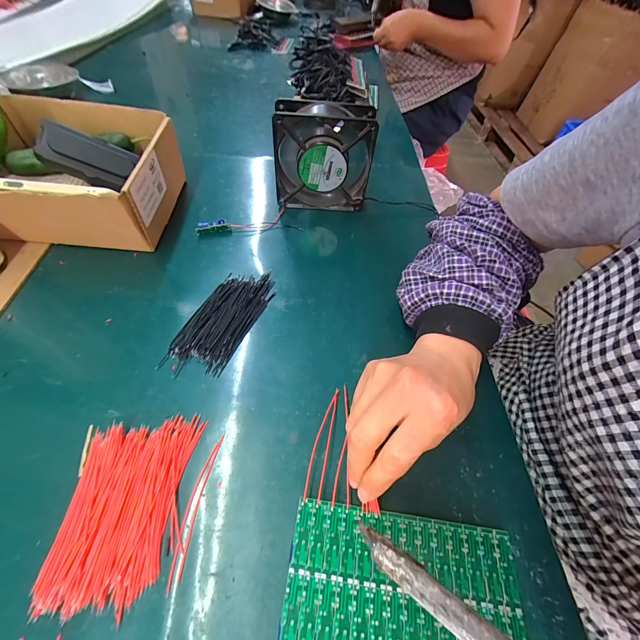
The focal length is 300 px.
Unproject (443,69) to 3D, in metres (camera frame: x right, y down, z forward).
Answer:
(0.349, -0.707, 0.850)

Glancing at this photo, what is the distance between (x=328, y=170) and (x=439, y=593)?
1.315 ft

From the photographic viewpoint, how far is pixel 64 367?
28.2 centimetres

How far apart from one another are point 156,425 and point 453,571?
0.248 m

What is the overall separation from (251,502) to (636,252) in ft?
1.033

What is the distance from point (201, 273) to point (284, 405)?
7.49 inches

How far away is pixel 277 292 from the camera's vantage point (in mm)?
342

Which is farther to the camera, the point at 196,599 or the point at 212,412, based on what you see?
the point at 212,412

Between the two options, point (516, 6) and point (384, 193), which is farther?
point (516, 6)

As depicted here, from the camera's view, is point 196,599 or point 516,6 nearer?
point 196,599

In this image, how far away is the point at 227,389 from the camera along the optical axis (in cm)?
27.8

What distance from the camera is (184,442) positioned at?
24.8 centimetres

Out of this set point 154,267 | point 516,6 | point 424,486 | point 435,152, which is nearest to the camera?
point 424,486

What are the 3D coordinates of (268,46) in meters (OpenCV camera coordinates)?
(-0.136, -0.726, 0.800)

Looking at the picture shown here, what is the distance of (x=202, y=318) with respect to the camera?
12.18 inches

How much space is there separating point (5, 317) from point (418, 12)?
1.118 meters

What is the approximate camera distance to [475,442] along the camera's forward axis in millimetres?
259

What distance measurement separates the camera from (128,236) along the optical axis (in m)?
0.342

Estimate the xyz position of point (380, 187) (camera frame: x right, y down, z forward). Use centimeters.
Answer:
(9.4, -20.6, 46.8)

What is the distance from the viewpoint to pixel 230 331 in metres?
0.306

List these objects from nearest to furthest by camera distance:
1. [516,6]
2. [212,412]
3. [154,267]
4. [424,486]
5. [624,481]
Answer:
[624,481] → [424,486] → [212,412] → [154,267] → [516,6]

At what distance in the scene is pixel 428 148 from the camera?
39.12 inches

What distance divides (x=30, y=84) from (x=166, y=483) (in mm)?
762
